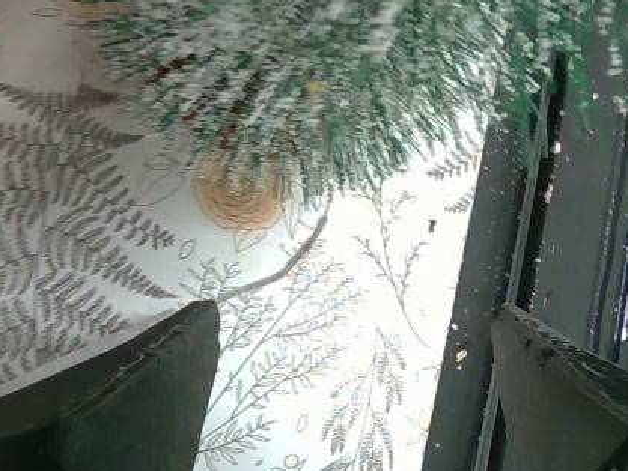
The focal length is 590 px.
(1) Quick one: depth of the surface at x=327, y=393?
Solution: Roughly 26 cm
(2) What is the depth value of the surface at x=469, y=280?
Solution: Roughly 29 cm
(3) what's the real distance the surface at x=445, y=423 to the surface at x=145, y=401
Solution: Roughly 21 cm
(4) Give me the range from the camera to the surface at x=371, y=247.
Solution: Roughly 27 cm
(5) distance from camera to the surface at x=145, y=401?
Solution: Roughly 10 cm
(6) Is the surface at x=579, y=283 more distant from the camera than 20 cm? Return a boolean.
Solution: True
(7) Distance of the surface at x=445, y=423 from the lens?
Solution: Roughly 28 cm
